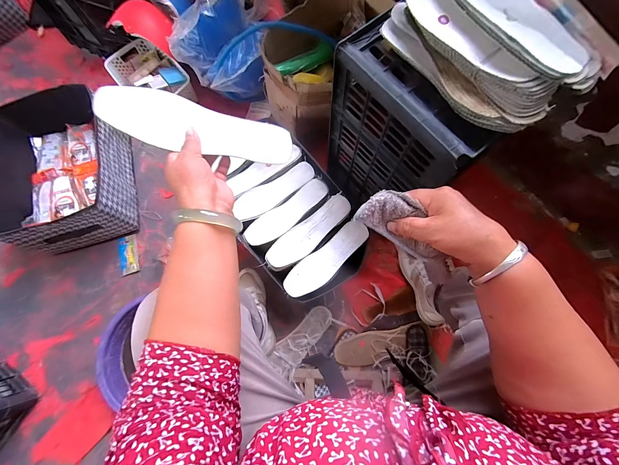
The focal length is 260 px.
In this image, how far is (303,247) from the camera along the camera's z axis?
2.043 feet

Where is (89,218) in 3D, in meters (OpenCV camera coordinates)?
(-0.591, -0.038, 0.709)

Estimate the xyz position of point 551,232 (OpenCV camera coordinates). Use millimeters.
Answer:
(753, 1, 821)

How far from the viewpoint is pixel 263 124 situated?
1.233 ft

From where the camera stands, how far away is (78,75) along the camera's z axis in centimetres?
104.0

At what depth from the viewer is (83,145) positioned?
881 millimetres

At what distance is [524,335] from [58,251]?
1.140 m

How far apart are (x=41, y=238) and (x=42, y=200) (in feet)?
0.548

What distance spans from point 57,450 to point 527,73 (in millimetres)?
1309

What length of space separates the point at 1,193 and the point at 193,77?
641 mm

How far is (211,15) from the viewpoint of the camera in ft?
2.340

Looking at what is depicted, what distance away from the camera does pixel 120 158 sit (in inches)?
32.54

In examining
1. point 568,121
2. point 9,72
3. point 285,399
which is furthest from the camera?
point 9,72

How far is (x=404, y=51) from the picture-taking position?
39.3cm

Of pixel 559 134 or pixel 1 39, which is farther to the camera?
pixel 1 39

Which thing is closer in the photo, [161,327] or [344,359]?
[161,327]

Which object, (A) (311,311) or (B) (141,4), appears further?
(B) (141,4)

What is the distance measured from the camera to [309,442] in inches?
8.34

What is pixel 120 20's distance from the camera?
84.2cm

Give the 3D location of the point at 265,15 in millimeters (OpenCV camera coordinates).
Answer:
(-140, -682, 830)

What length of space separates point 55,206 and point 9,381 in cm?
50.1

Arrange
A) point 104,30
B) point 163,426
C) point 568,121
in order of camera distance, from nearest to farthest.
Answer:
point 163,426 < point 568,121 < point 104,30

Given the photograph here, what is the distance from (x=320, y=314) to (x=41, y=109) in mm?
1079
